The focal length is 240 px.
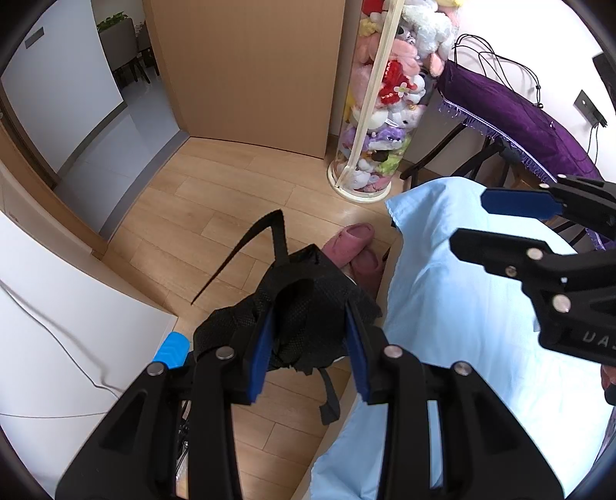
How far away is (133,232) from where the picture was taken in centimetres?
85.9

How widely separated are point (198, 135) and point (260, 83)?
22.21 inches

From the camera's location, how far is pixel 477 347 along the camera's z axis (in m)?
0.260

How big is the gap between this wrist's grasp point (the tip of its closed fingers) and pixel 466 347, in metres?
0.280

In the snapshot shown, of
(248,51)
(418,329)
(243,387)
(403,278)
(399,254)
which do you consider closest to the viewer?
(243,387)

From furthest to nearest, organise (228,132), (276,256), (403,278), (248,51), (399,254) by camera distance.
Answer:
(228,132), (248,51), (399,254), (403,278), (276,256)

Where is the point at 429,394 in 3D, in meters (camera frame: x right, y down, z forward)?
(0.041, 0.049, 0.062)

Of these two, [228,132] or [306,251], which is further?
[228,132]

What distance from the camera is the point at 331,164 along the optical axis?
39.71 inches

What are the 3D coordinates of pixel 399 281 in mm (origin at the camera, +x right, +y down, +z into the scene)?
(175, 61, 434)

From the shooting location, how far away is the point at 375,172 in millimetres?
848

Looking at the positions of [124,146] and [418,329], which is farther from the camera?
[124,146]

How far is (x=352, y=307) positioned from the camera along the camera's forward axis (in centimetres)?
10.7

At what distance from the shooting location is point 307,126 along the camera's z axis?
0.907 metres

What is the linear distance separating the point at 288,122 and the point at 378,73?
521 millimetres

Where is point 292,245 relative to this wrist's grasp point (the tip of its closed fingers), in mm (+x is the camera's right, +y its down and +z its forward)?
(-64, -50, 742)

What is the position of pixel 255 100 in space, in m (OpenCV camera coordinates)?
(-0.226, -0.630, 0.835)

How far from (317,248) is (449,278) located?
286 mm

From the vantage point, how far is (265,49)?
0.597 metres

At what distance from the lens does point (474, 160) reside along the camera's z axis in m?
0.539

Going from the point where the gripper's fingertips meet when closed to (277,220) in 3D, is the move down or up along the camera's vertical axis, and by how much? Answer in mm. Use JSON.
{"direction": "up", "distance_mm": 49}

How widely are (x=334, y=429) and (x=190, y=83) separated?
1380 millimetres

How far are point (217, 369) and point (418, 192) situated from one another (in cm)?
51.5

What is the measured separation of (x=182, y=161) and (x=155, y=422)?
50.42 inches

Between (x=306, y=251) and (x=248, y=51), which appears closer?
(x=306, y=251)

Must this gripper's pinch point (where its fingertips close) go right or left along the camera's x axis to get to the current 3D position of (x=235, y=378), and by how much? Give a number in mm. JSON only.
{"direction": "left", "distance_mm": 24}

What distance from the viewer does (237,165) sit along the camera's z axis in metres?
1.033
